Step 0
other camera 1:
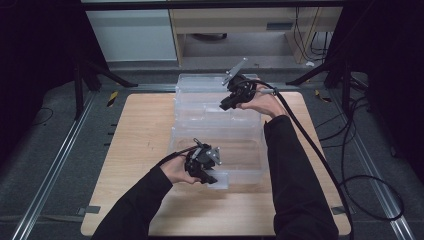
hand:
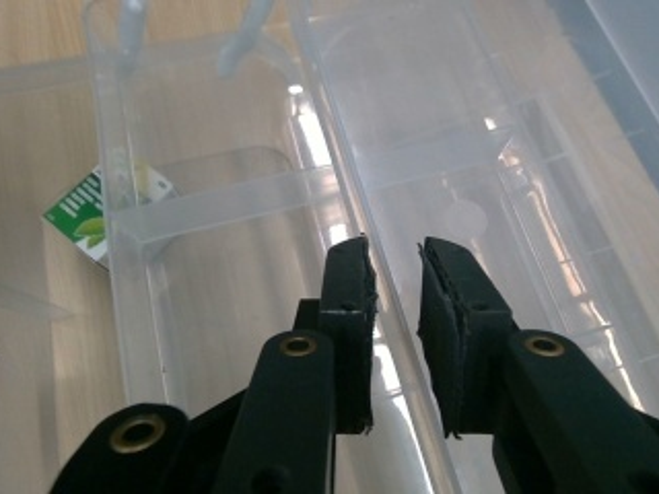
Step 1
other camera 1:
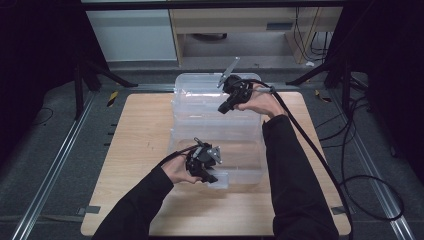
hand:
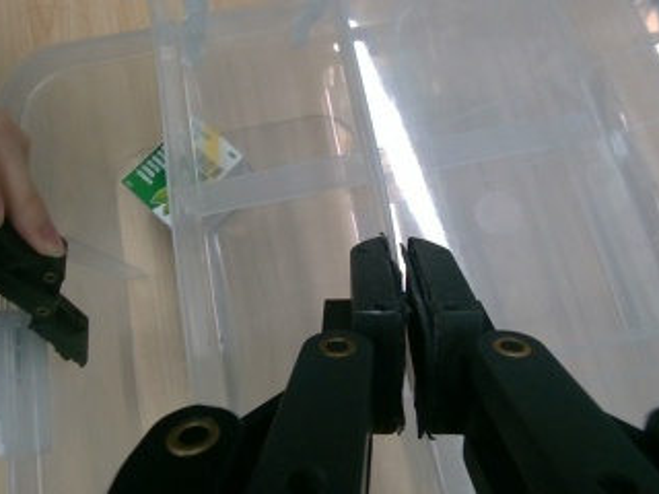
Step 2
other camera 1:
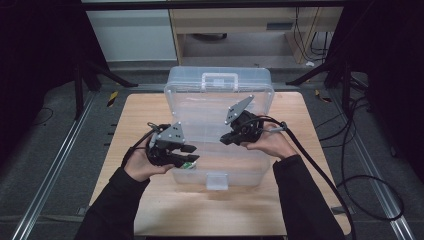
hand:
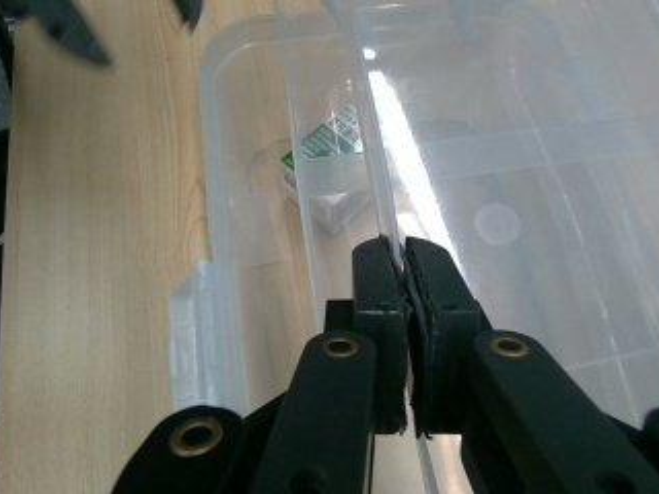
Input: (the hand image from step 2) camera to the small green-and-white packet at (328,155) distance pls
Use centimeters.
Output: 27.7
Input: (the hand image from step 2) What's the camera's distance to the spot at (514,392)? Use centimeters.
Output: 6.1
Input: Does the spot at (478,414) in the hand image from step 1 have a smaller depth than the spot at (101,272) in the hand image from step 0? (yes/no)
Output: yes
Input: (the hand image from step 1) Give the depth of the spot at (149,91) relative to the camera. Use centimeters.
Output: 34.0
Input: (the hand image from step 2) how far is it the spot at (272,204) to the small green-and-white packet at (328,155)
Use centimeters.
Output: 5.6
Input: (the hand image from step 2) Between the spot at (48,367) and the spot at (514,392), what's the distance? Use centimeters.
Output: 28.8
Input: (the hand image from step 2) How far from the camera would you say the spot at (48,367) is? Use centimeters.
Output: 27.1
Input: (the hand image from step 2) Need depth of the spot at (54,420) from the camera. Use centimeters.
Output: 26.0
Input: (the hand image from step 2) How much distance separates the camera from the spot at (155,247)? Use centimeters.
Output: 29.8
